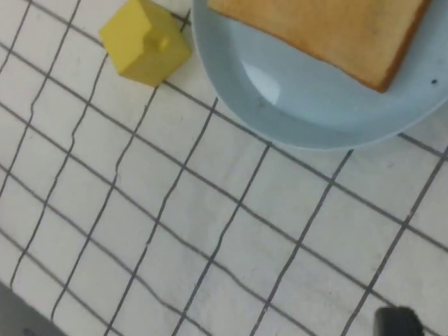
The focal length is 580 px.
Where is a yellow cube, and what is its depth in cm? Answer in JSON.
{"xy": [141, 38], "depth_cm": 35.0}
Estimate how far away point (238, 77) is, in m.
0.352
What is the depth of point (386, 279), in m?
0.311
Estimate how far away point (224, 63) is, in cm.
35.2
